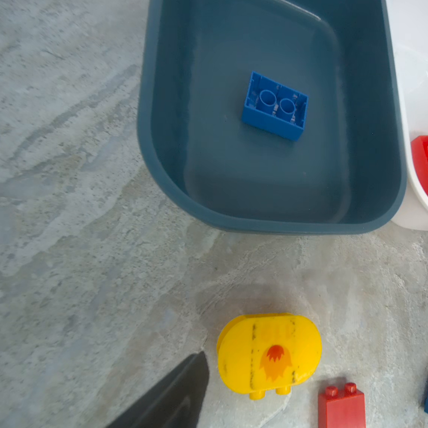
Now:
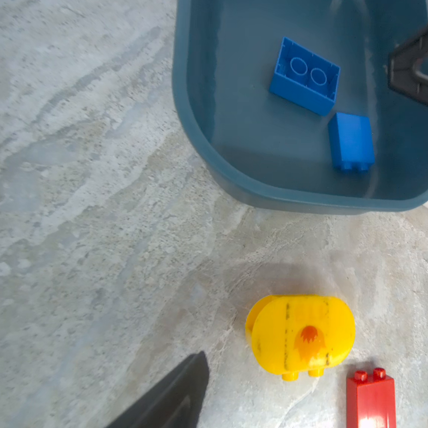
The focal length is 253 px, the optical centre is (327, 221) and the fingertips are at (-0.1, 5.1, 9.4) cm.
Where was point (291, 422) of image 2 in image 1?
out of view
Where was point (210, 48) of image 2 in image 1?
[183, 83]
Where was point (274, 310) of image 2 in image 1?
[241, 331]
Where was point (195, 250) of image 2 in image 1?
[167, 274]
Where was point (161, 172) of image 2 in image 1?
[135, 201]
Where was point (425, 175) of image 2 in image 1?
[386, 198]
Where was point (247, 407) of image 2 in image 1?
[217, 426]
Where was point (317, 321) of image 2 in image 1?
[284, 340]
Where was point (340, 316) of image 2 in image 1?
[307, 334]
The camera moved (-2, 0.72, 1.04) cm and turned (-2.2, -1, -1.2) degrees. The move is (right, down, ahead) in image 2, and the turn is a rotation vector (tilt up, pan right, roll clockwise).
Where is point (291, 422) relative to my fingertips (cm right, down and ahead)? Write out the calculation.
In image 1: out of view, so can't triangulate
Depth ≈ 16.4 cm
Right of the camera ≈ -2.4 cm
Down from the camera ≈ 12.1 cm
From the fingertips = (right, down, depth) - fingertips = (-2.4, 12.1, 16.4) - (-0.1, 5.1, 9.4) = (-2.3, 7.0, 7.0) cm
Would closing now pinch that exact spot? no
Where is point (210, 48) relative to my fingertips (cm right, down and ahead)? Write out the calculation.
In image 1: (183, 83)
Lens distortion: small, but non-square pixels can throw off triangulation
Depth ≈ 17.2 cm
Right of the camera ≈ -8.0 cm
Down from the camera ≈ -11.1 cm
From the fingertips = (right, down, depth) - fingertips = (-8.0, -11.1, 17.2) - (-0.1, 5.1, 9.4) = (-7.9, -16.2, 7.8) cm
Would closing now pinch that exact spot? no
